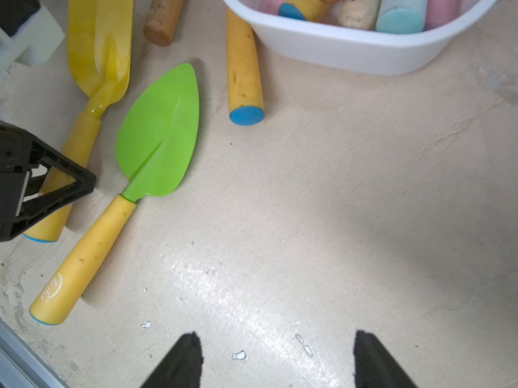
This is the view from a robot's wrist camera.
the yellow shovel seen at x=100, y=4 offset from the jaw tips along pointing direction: 8.6 inches
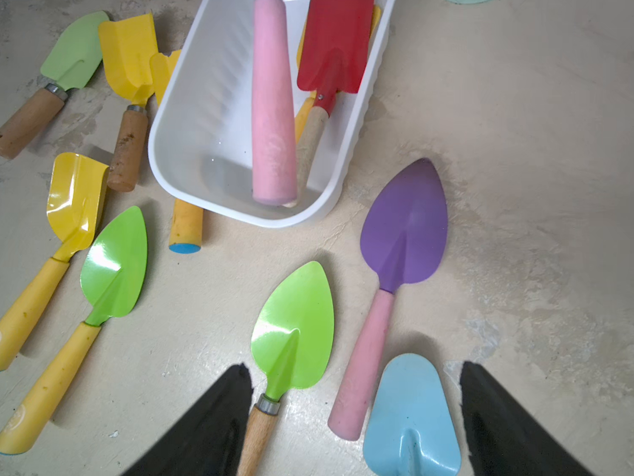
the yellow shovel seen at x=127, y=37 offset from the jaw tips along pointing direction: 12.2 inches
